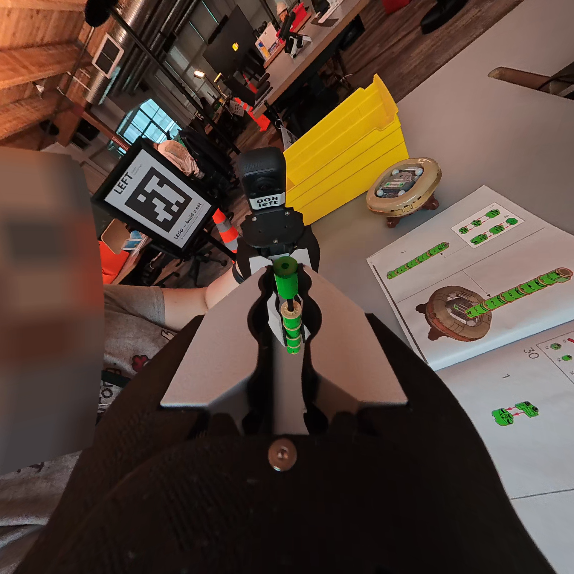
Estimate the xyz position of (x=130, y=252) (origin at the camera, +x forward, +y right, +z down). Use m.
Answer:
(2.629, -1.706, -0.380)

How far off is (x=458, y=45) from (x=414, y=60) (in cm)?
43.4

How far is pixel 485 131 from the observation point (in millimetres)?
364

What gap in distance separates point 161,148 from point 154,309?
8.360 ft

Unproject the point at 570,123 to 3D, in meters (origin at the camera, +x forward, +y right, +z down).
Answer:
(0.288, 0.340, -0.195)

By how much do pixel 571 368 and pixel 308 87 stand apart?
198.3 centimetres

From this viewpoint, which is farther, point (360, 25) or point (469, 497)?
point (360, 25)

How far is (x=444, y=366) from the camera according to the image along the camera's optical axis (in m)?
0.241

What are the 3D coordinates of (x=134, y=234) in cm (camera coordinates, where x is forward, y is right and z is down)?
(262.4, -165.7, -57.2)

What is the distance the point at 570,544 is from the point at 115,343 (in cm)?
53.4

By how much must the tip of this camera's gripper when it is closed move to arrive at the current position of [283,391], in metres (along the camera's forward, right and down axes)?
(0.207, -0.004, 0.170)

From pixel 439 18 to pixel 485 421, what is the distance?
11.072ft

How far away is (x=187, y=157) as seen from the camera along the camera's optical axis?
8.398ft

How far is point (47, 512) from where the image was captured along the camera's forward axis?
9.81 inches

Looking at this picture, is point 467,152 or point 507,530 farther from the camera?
point 467,152

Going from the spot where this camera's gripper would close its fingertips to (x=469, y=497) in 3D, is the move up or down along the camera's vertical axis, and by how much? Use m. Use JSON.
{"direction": "down", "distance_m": 0.054}

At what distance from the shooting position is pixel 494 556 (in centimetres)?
3.8

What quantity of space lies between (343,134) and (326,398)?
64.4 centimetres

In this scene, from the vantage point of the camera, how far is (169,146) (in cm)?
236.7

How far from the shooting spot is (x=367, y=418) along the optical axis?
0.061 m

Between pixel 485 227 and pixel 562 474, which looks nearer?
pixel 562 474

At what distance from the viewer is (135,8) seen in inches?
168.85

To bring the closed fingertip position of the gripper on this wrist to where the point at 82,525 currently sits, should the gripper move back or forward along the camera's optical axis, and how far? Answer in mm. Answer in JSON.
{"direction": "back", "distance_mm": 112}

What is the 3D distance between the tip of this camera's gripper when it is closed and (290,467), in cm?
11.5

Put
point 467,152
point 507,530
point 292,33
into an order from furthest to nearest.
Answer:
point 292,33 → point 467,152 → point 507,530

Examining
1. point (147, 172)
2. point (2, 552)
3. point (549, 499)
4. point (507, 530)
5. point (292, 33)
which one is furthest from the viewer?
point (292, 33)

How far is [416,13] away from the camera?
2.723 metres
